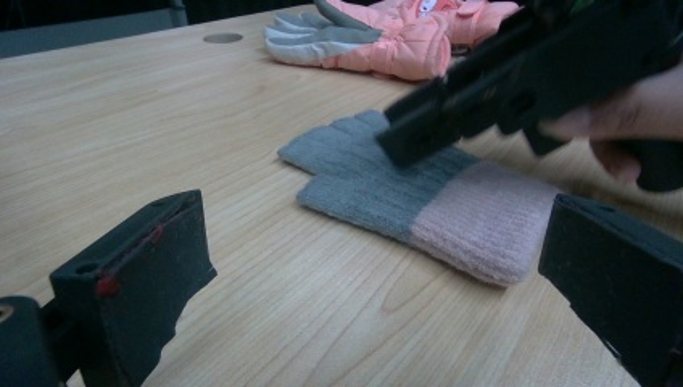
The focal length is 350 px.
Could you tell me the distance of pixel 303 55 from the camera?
357mm

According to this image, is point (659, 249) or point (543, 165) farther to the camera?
point (543, 165)

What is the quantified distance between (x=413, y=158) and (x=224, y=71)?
0.253 m

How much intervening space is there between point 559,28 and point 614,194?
124 mm

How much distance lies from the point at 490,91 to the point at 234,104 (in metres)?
0.217

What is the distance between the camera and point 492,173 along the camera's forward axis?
0.640ft

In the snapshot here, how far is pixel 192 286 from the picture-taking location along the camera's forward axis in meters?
0.086

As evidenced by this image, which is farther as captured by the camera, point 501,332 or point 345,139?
point 345,139

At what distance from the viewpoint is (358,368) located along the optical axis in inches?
4.96

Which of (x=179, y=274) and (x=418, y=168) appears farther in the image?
(x=418, y=168)

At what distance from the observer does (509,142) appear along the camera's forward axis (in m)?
0.258

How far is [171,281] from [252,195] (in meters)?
0.125

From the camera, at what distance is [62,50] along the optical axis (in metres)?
0.393

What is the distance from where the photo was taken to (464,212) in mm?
170

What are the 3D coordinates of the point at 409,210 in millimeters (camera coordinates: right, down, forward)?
(34, 8, 176)

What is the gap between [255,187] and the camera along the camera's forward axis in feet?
0.677

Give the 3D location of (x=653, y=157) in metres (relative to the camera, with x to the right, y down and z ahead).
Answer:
(0.152, -0.018, 0.169)

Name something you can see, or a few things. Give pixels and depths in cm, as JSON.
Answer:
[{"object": "pink gloves", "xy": [379, 36], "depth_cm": 34.0}, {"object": "grey glove", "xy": [419, 194], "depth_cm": 18.5}]
